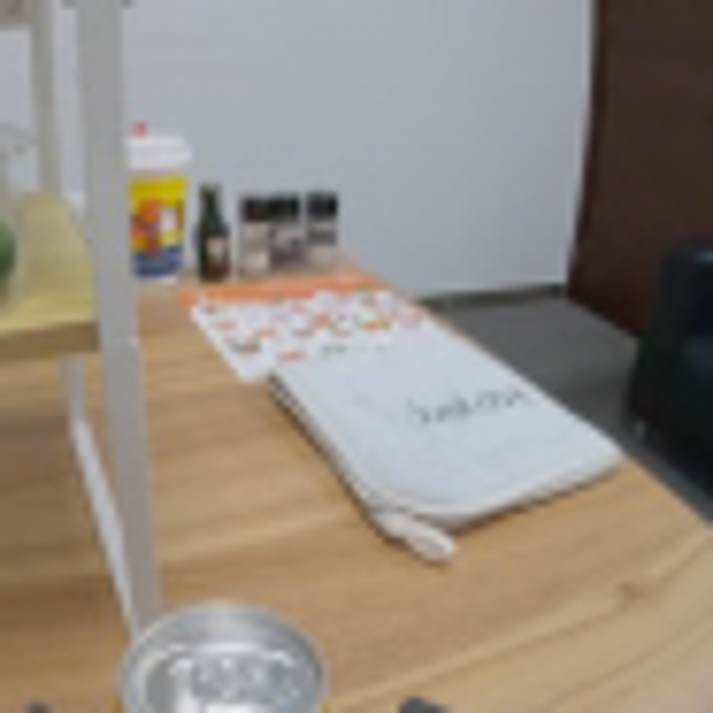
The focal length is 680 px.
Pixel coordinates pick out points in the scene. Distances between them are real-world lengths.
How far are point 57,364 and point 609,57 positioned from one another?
276.4 centimetres

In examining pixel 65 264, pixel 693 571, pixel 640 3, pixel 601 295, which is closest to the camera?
pixel 65 264

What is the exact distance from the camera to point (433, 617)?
0.981 feet

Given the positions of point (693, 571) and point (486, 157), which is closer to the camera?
point (693, 571)

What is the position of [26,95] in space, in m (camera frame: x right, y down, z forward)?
(-0.892, -0.763, 1.632)

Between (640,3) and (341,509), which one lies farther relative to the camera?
(640,3)

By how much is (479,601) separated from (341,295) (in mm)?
408

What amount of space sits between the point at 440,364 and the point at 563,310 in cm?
255.6

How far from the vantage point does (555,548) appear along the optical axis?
0.352 metres

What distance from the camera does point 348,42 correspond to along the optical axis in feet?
6.736

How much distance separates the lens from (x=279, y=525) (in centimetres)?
34.8

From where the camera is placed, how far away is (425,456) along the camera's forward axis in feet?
1.265

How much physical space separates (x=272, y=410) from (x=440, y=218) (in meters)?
2.174

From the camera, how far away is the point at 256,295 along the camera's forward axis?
64.7cm

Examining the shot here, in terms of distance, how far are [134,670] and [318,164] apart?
215.5 centimetres

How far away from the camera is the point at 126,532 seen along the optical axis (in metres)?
0.217

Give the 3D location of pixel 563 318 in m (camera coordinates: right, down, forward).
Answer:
(0.907, -0.171, 2.814)

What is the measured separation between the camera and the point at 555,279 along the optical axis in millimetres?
2973

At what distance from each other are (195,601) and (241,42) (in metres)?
1.947

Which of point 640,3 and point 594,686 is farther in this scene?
point 640,3

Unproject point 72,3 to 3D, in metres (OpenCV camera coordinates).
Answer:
(-0.742, -1.024, 1.587)

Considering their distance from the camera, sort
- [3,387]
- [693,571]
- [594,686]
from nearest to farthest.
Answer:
[594,686] → [693,571] → [3,387]

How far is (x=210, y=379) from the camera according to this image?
486 millimetres
